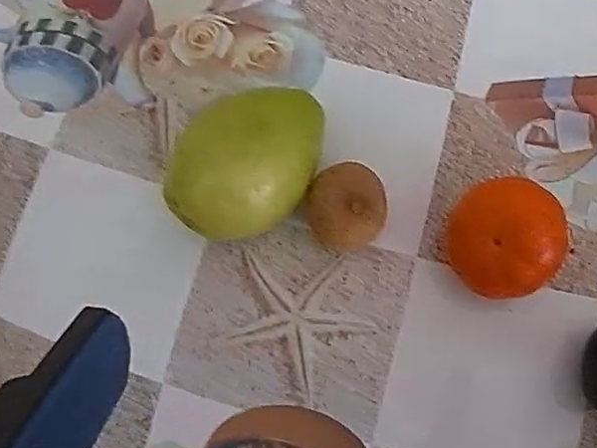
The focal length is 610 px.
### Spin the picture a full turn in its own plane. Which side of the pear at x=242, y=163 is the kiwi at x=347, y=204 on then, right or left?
right

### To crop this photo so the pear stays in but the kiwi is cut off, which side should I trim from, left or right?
right

